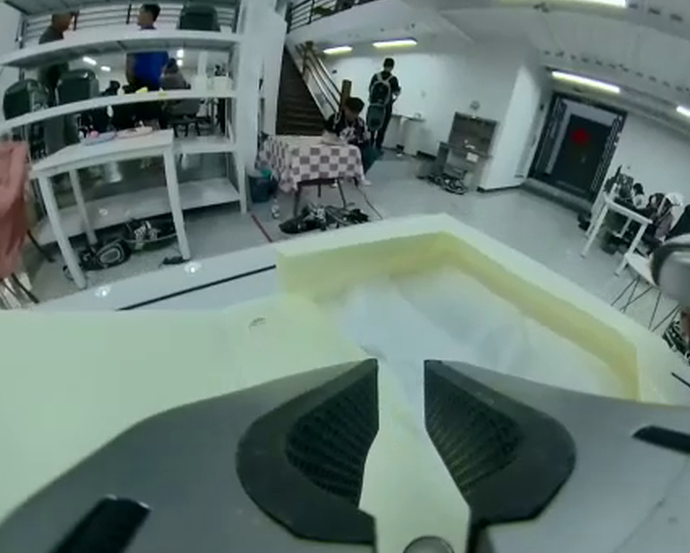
(1) Could you estimate how far the spot at pixel x=225, y=187 is from the camera? Answer in centimetres. Just the number.
Solution: 220
(2) Could you estimate how far the spot at pixel x=577, y=68 is from the camera? Answer in centimetres. Just the number.
Solution: 203
(3) Could you estimate how far the spot at pixel x=315, y=25 is from the camera? Answer in centimetres. Just the number.
Solution: 404
(4) Could you estimate how far the spot at pixel x=183, y=112 is from the camera? Answer in centimetres. Just the number.
Solution: 244
(5) Could you estimate how far the spot at pixel x=464, y=172 is from the camera? Answer in centimetres. Just the number.
Solution: 363
(6) Could you estimate how far the spot at pixel x=494, y=65 is from the camera? Answer in centimetres. Just the number.
Solution: 262
(7) Quick one: depth of the spot at pixel x=491, y=59? Answer in centimetres. Just the number.
Solution: 260
(8) Tell me the distance between the spot at pixel x=491, y=59 and the spot at pixel x=225, y=187. Answer in centimetres. Just the number.
Solution: 442
